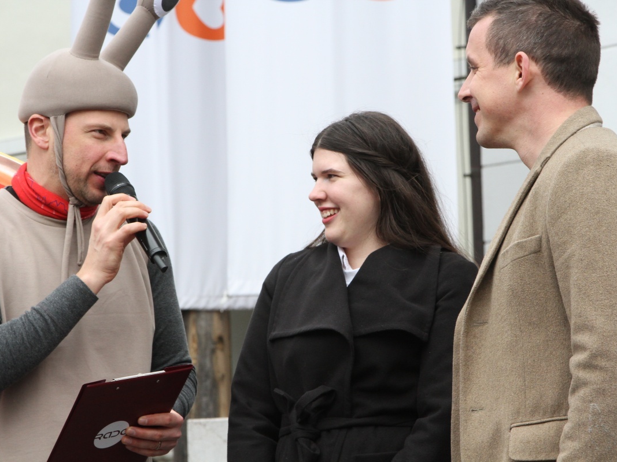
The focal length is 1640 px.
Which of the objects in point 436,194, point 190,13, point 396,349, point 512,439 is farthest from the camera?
point 190,13

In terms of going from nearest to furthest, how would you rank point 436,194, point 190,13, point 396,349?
point 396,349, point 436,194, point 190,13

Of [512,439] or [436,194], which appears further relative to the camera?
[436,194]

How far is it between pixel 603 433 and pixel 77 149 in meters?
2.09

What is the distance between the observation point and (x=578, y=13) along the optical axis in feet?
12.3

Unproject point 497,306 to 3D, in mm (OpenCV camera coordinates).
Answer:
(408, 164, 3532)

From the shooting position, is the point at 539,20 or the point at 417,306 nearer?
the point at 539,20

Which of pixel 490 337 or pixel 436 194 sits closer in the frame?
pixel 490 337

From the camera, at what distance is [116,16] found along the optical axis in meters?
7.99

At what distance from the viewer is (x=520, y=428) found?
10.8 ft

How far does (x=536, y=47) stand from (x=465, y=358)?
28.4 inches

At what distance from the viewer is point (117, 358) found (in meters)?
4.53

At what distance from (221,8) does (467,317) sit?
5.02 meters

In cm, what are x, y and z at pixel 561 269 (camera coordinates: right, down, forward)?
(49, 8, 320)

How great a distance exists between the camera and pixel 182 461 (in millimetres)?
9027

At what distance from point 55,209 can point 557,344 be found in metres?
1.78

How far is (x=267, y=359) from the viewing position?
4.91m

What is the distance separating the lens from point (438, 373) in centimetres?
442

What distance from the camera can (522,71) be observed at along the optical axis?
367 centimetres

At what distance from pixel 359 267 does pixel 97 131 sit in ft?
2.94

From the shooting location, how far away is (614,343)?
296 centimetres

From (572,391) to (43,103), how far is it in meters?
2.08

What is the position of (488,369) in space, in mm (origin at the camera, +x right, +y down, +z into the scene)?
(393, 302, 3575)
